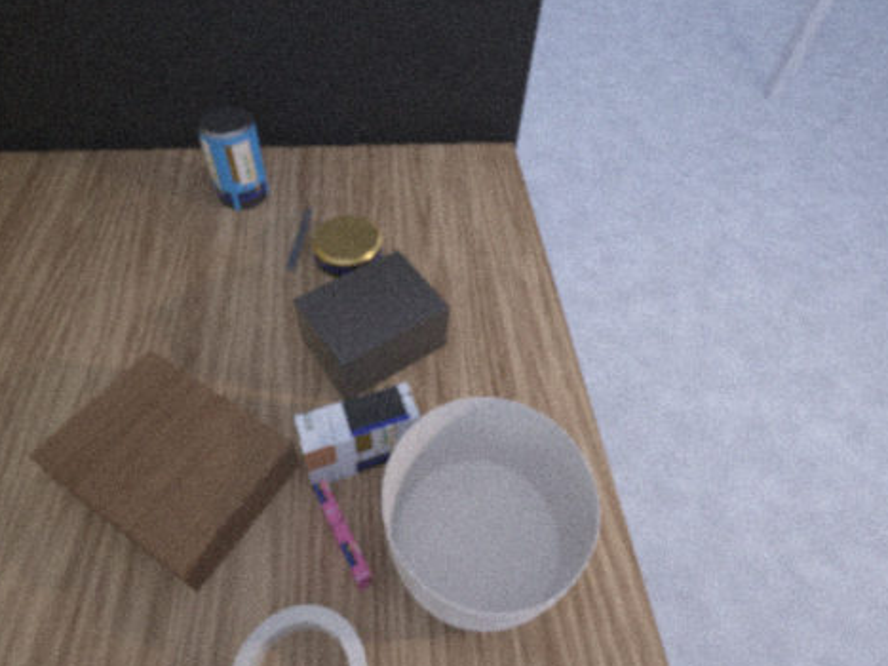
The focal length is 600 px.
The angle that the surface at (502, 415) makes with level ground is 88°.
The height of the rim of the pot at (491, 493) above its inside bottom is 4.0 inches.
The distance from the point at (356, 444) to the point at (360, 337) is 4.3 inches.
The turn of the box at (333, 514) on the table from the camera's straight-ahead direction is 35°.
